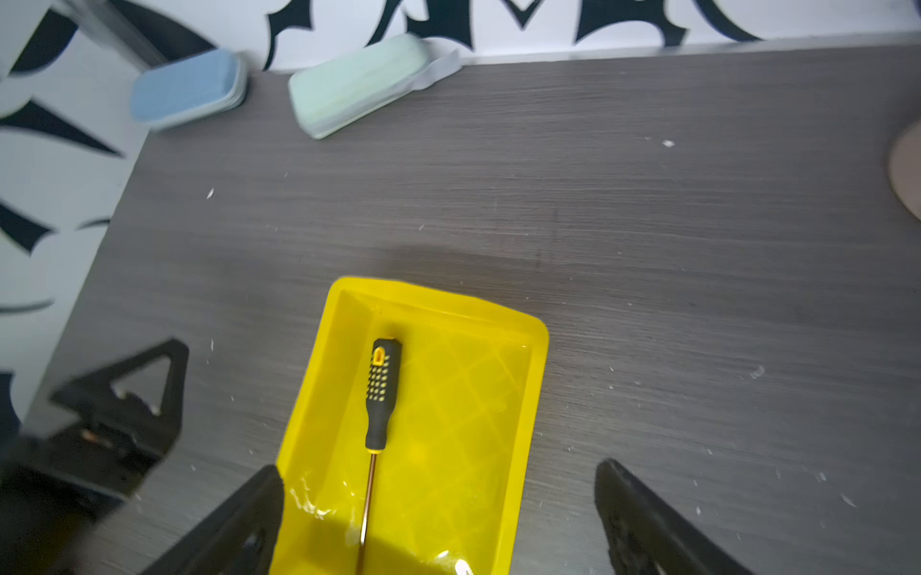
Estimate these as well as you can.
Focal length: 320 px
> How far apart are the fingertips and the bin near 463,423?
Something like 0.201 m.
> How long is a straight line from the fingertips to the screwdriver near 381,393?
Close to 0.200 m.
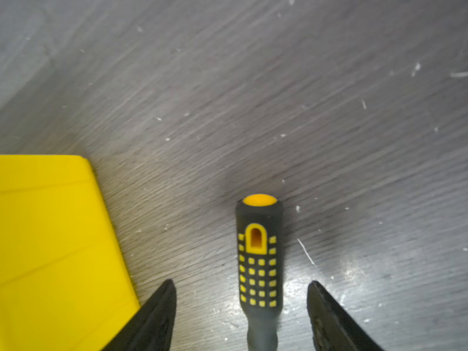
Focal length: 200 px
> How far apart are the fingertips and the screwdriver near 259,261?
Something like 0.013 m.
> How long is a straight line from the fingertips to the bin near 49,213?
Close to 0.120 m.
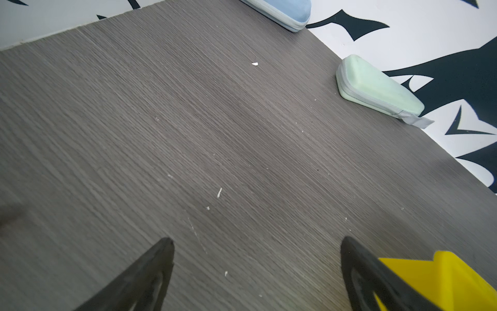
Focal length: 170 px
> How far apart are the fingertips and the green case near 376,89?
Something like 0.351 m.
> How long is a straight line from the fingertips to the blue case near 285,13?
Close to 0.394 m.
